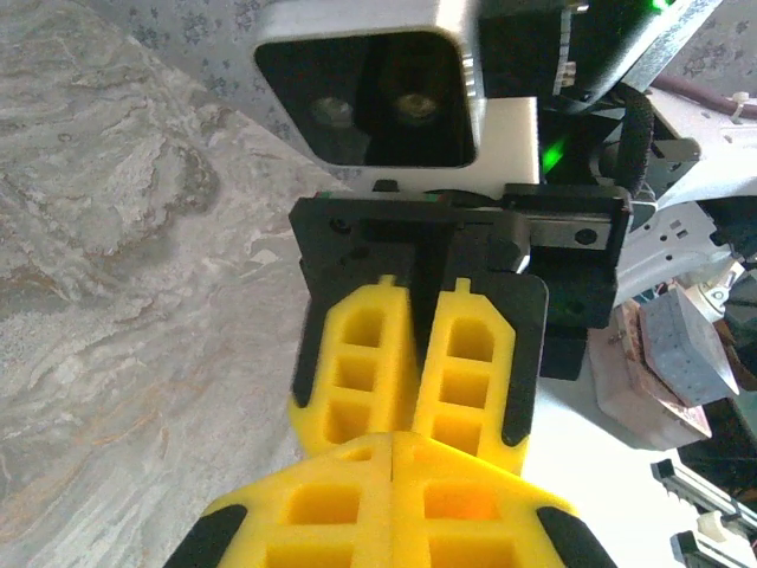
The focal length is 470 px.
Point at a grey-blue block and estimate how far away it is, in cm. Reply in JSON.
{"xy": [684, 352], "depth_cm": 72.1}
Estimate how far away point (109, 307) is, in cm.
40.3
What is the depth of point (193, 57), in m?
0.698
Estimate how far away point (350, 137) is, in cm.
10.7
